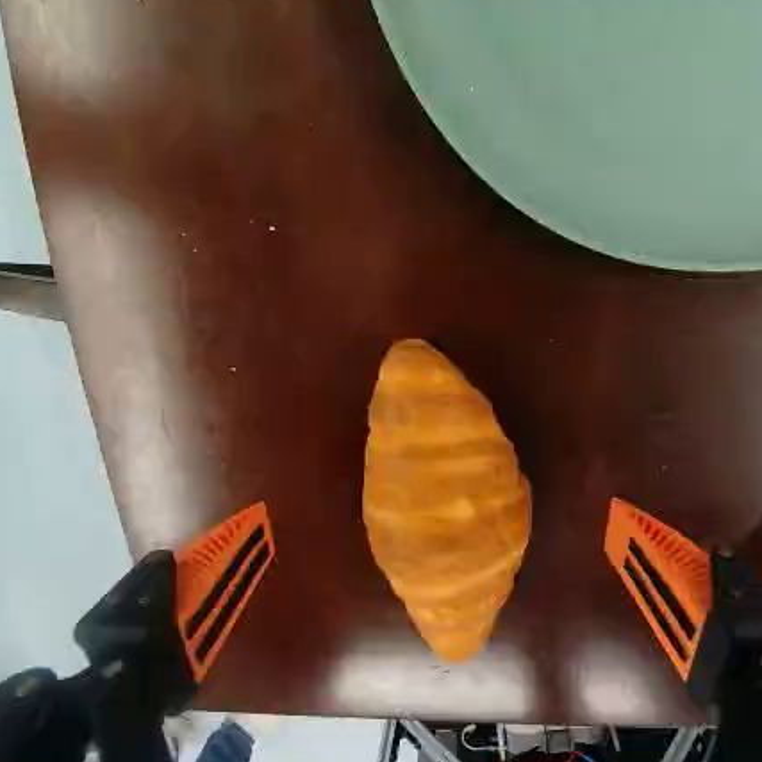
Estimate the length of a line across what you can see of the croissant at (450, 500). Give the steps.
True size ≈ 6.4 cm
Edges: (363, 500), (529, 500)
Size in pixels = 529 − 363 = 166 px
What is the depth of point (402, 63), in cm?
13.5
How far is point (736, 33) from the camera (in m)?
0.13
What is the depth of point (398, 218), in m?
0.16
